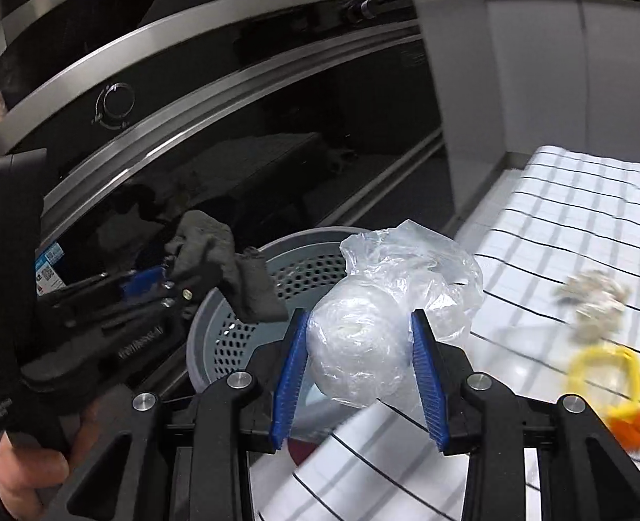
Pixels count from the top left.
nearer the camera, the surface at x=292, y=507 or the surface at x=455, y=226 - The surface at x=292, y=507
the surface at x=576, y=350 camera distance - 7.7 inches
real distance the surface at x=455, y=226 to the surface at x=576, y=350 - 32.2 inches
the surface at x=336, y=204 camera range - 23.3 inches
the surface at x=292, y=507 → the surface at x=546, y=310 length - 10.7 inches
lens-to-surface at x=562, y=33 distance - 24.4 inches
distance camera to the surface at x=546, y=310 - 9.3 inches
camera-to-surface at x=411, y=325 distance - 5.0 inches
